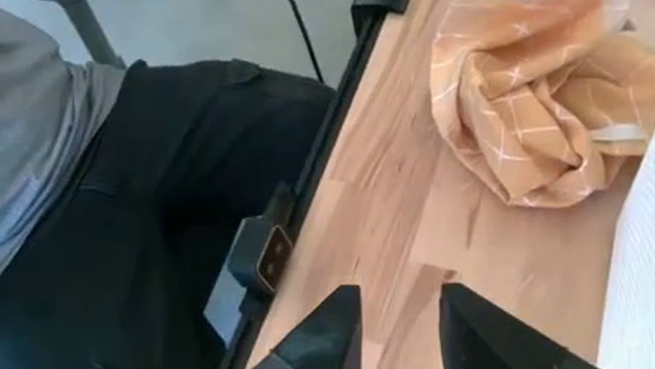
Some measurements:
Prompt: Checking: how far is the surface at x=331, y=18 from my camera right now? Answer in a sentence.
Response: In this image, the depth of the surface at x=331, y=18 is roughly 157.6 cm.

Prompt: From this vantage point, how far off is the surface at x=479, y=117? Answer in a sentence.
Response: The estimated depth of the surface at x=479, y=117 from the camera is 38.7 cm.

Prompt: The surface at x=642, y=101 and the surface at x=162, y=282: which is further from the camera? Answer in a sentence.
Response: Ranking the surface at x=642, y=101 and the surface at x=162, y=282 by depth, the farther comes out as the surface at x=162, y=282.

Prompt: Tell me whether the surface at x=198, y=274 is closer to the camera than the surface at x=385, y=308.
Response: no

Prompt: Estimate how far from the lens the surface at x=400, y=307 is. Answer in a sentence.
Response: Seen from the camera, the surface at x=400, y=307 lies at a depth of 40.6 cm.

